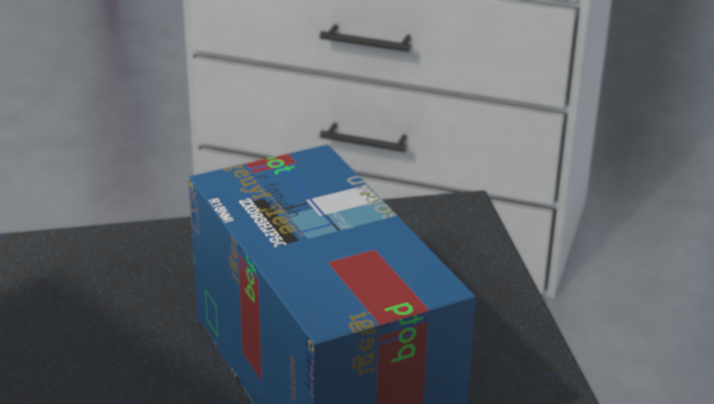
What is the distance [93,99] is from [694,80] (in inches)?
42.21

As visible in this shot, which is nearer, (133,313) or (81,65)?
(133,313)

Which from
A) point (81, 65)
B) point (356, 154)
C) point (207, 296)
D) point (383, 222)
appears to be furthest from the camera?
point (81, 65)

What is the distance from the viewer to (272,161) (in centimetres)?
56.4

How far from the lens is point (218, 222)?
0.528 meters

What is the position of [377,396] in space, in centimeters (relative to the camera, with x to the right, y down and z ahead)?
(0.8, 7.3, 48.4)

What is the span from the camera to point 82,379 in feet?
1.824

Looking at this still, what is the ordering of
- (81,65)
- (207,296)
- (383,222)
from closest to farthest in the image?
(383,222), (207,296), (81,65)

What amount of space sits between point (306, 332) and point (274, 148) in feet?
4.241

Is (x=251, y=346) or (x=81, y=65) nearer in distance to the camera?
(x=251, y=346)

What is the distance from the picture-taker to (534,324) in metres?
0.594

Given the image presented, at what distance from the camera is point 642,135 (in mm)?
2133

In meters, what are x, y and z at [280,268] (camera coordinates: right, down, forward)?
(-0.029, 0.026, 0.495)

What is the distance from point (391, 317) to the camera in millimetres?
469

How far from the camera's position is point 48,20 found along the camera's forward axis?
8.176 feet

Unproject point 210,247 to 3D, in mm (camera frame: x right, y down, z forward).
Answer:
(-63, 20, 548)

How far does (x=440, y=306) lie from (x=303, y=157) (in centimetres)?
12.1

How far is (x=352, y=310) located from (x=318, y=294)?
0.64 inches

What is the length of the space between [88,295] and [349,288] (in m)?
0.176

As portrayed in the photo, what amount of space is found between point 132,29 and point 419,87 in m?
0.985

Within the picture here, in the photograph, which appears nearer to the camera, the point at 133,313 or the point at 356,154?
the point at 133,313

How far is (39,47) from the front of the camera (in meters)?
2.388

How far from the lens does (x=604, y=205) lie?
194.4 centimetres
